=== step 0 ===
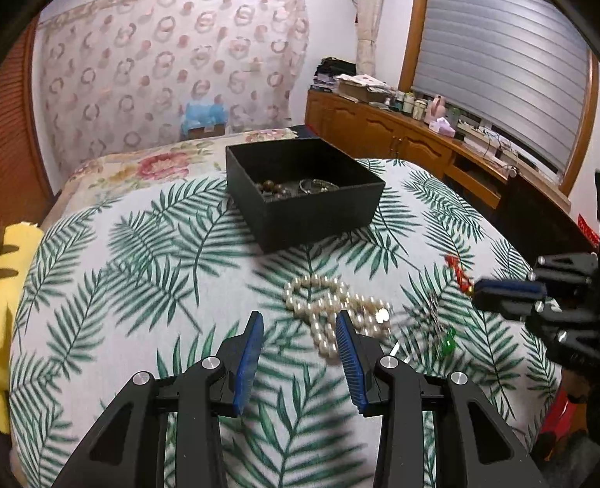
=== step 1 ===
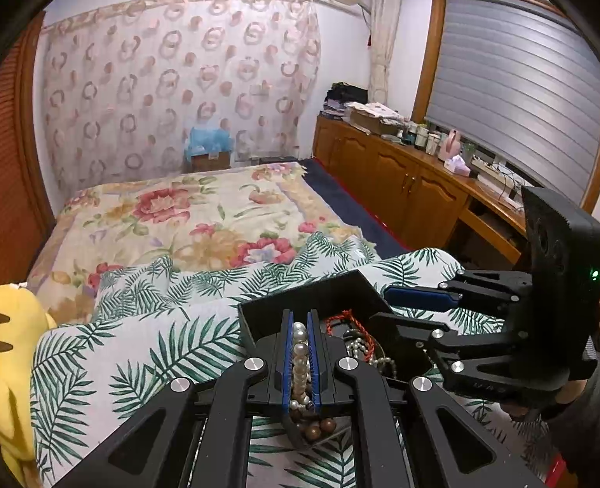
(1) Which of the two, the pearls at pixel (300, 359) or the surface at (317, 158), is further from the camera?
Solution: The surface at (317, 158).
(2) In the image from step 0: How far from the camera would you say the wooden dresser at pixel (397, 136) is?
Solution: That's 1346 millimeters.
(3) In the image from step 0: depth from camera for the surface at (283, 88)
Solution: 1827 millimeters from the camera.
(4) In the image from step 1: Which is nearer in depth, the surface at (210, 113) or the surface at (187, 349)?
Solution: It looks like the surface at (187, 349) is nearer.
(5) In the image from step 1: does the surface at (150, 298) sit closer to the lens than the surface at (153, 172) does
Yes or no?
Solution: Yes.
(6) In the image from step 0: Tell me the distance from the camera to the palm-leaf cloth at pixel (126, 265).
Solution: Maybe 178 millimeters.
